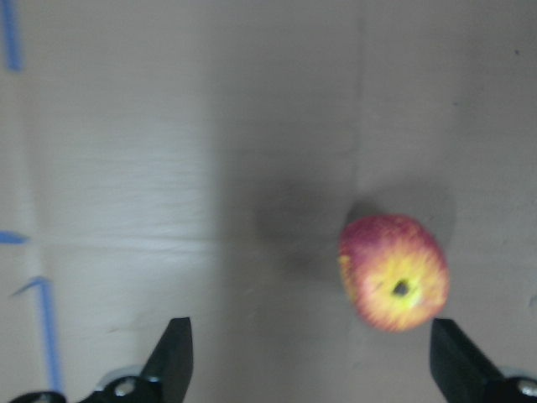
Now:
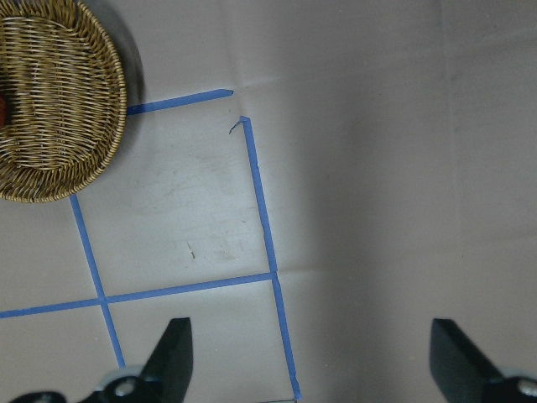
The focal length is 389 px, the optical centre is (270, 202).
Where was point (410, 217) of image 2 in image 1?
out of view
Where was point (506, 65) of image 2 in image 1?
hidden
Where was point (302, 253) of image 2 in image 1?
out of view
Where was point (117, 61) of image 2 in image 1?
out of view
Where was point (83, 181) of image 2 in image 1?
out of view
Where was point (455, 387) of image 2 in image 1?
on the gripper
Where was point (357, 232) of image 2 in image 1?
out of view
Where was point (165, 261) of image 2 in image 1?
out of view
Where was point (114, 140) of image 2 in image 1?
out of view
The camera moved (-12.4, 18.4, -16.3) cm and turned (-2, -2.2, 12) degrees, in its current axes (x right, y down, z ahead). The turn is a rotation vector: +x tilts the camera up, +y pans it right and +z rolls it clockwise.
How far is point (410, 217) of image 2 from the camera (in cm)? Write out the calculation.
Match in image 1: out of view, so can't triangulate
Depth ≈ 48.2 cm
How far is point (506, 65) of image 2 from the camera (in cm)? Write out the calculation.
Match in image 1: hidden, so can't triangulate
Depth ≈ 43.8 cm
